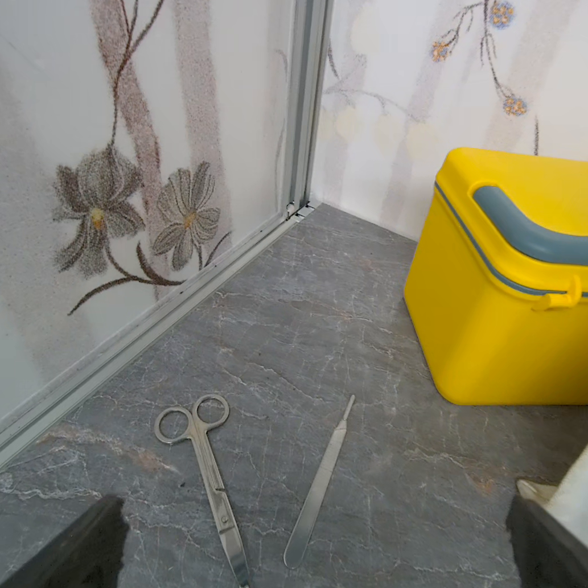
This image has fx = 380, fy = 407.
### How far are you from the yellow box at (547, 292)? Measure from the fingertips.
The gap is 20.2 cm.

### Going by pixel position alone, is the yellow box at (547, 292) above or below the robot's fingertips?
The yellow box at (547, 292) appears above the robot's fingertips in the camera image.

